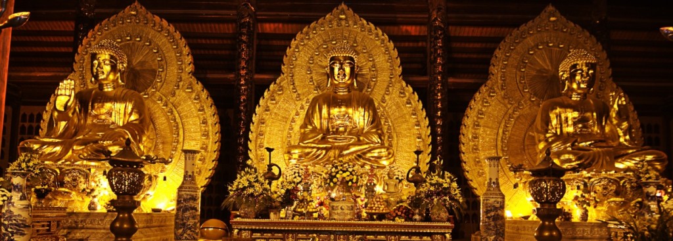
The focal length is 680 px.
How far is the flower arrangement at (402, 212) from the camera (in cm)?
734.8
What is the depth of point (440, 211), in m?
7.156
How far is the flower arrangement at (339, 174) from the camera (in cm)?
739.1
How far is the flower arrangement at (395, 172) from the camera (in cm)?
798.0
